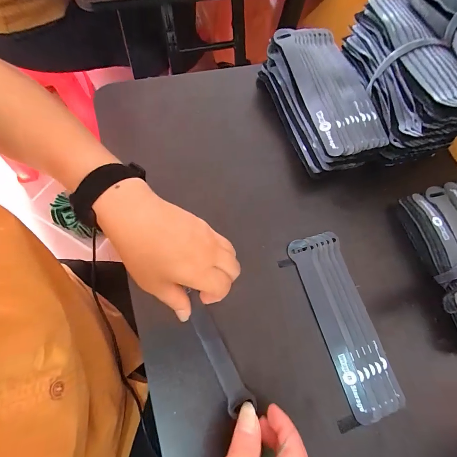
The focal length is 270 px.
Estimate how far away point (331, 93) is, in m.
0.347
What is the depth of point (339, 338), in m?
0.307
